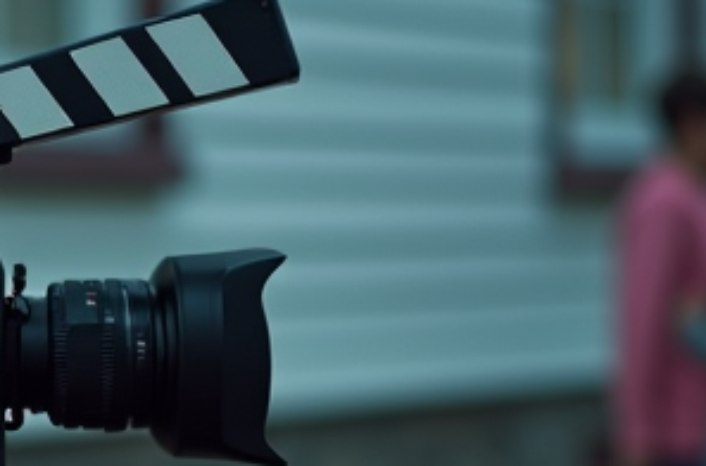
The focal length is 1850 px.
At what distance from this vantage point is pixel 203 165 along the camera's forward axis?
679cm

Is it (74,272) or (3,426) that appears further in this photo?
(74,272)

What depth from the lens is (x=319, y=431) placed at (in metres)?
7.31

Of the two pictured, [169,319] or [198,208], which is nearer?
[169,319]

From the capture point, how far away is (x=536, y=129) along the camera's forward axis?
846cm

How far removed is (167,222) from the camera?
662 cm

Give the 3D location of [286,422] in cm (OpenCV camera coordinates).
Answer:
(-26, 73, 709)

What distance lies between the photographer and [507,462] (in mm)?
8258

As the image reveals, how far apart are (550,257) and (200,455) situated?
6.68 m

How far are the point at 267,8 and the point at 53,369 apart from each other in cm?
43

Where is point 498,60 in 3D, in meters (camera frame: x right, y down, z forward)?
(0.64, -0.76, 8.27)

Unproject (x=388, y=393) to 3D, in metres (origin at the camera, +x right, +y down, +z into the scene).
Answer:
(0.15, 0.66, 7.63)

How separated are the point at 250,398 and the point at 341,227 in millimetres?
5518

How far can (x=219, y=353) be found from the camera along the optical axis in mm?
1916

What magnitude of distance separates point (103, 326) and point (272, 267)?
0.19 meters

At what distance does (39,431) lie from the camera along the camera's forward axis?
242 inches

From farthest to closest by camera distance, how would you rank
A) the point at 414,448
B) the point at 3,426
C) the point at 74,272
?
1. the point at 414,448
2. the point at 74,272
3. the point at 3,426

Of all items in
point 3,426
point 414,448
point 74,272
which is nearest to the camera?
point 3,426

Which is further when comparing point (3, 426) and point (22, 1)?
point (22, 1)

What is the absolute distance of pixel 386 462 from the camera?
7625 mm

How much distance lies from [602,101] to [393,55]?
1.77 meters

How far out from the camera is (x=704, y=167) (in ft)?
17.5

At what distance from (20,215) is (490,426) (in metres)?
2.89
